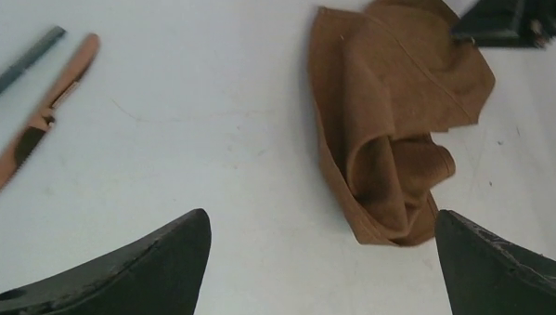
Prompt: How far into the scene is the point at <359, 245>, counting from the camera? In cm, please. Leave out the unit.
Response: 44.4

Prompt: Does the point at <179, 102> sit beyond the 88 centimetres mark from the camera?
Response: Nope

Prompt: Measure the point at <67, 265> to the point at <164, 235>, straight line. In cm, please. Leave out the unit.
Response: 30.6

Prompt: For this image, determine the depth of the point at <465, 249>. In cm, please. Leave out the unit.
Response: 11.0

